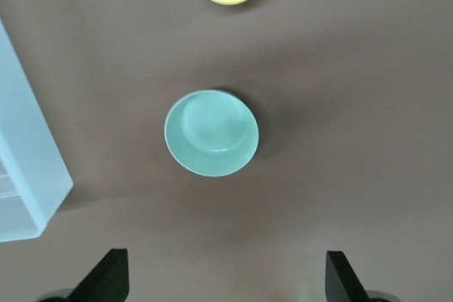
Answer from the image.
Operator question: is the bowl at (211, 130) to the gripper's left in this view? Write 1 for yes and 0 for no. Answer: 1
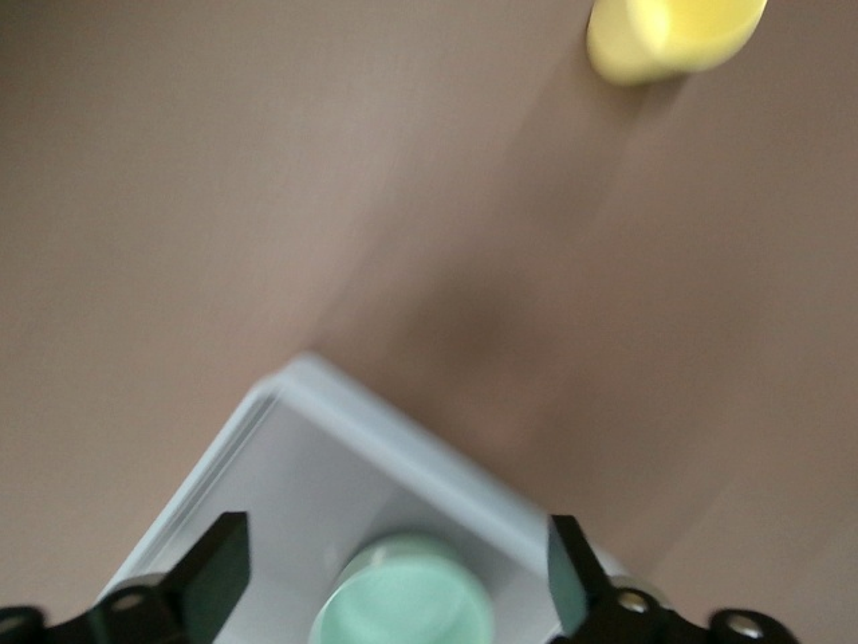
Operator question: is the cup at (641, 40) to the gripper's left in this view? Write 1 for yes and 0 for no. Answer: 0
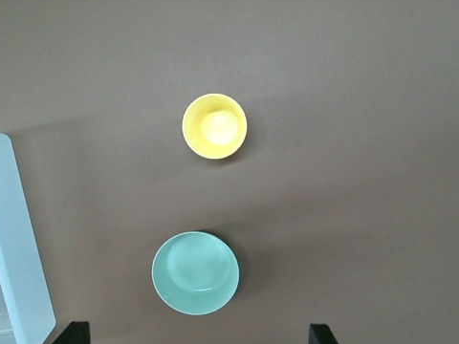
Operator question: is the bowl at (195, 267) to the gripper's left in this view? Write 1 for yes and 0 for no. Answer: 1
